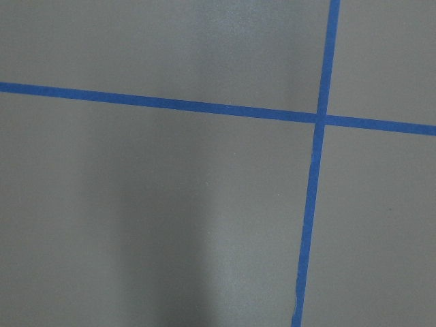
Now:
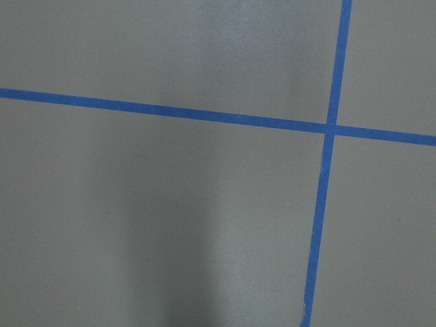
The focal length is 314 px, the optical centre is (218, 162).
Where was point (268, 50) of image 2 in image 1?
[257, 39]
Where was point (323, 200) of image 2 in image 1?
[314, 191]
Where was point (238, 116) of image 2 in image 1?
[227, 107]
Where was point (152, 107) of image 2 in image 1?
[140, 98]
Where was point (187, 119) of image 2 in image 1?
[175, 110]
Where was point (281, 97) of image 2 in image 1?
[271, 87]
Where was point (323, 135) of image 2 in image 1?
[313, 125]
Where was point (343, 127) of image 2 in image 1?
[333, 117]
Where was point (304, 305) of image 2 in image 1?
[296, 297]
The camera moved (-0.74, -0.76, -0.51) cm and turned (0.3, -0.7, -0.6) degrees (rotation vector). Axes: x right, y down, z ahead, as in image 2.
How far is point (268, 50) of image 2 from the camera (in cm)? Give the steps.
In image 1: (257, 39)
Lens distortion: small
With the camera's turn undone = (257, 39) rotated by (-0.3, 0.7, 0.6) degrees = (262, 41)
Parallax in y = 41 - 50 = -9 px, too small to triangulate
Depth by eye ≈ 32.9 cm
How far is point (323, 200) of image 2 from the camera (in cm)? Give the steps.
In image 1: (314, 191)
Lens distortion: small
With the camera's turn undone = (314, 191) rotated by (-0.3, 0.7, 0.6) degrees = (318, 194)
Parallax in y = 194 - 200 = -6 px, too small to triangulate
Depth by eye ≈ 33.4 cm
